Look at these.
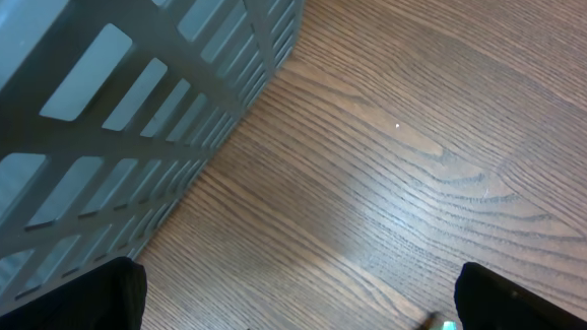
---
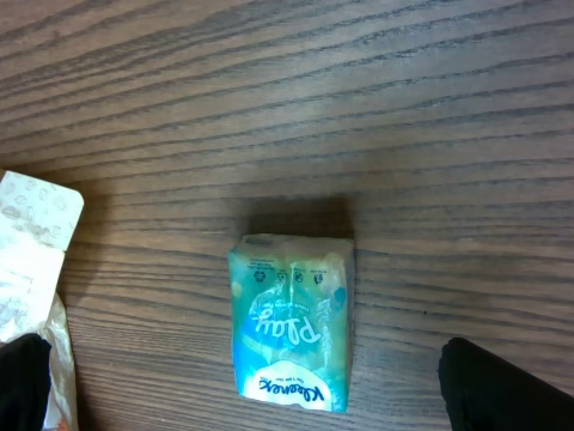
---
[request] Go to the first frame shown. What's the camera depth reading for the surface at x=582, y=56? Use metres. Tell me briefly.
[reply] Depth: 0.274 meters.
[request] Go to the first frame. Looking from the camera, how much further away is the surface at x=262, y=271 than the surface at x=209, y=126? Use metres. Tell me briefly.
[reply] 0.060 meters more distance.
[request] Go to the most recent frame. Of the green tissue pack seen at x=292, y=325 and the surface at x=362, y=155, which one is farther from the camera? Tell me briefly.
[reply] The surface at x=362, y=155 is more distant.
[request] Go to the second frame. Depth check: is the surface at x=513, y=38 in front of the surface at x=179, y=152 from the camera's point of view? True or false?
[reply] true
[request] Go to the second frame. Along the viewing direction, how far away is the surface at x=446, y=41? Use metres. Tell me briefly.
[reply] The camera is 0.155 meters from the surface at x=446, y=41.
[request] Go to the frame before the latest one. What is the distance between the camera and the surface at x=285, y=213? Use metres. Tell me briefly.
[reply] Around 0.284 meters.
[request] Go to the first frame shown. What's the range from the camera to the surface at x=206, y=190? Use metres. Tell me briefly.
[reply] Estimated at 0.290 meters.
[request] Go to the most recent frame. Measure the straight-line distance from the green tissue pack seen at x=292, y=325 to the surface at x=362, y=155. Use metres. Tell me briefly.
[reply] Around 0.078 meters, point to point.
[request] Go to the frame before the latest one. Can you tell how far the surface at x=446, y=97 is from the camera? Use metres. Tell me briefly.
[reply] Close to 0.280 meters.
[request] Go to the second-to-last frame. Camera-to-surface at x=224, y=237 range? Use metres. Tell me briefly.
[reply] Approximately 0.287 meters.
